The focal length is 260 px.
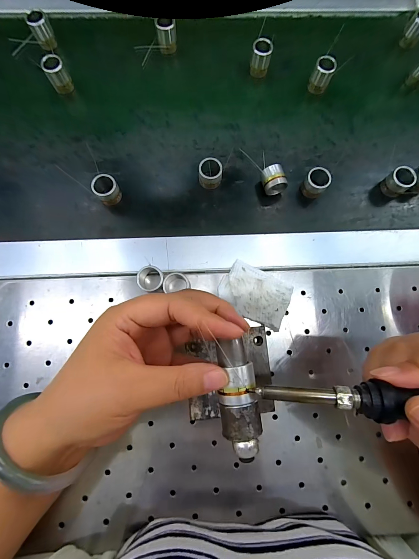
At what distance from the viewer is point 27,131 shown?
317 millimetres

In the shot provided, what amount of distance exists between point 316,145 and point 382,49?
0.185 metres

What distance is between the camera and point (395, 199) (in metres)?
0.301

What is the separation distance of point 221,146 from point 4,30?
1.016 feet

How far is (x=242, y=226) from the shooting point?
292 mm

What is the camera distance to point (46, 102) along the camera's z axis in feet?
1.062

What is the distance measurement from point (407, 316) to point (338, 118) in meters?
0.245

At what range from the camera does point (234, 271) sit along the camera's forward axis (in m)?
0.269

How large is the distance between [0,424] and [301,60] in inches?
18.80

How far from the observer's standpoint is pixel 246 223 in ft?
0.961

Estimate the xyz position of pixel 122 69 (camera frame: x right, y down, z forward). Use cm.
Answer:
(-11.0, -26.6, 33.2)

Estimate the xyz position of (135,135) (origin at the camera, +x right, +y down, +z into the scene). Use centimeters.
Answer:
(-8.8, -17.1, 31.3)

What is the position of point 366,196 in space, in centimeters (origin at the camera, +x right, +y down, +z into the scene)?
(18.0, -9.6, 30.1)

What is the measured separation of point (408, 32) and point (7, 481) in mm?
601

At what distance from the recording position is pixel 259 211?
29.7cm

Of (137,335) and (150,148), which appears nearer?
(137,335)

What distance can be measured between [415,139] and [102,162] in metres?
0.379

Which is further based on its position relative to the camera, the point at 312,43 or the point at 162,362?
the point at 312,43

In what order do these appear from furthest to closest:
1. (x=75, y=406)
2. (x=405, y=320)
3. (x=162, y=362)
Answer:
(x=405, y=320)
(x=162, y=362)
(x=75, y=406)

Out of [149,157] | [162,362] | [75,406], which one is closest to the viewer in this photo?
[75,406]

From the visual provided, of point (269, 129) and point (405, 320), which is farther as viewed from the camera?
point (269, 129)

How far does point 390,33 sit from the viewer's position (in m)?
0.350

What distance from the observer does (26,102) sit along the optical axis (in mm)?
324
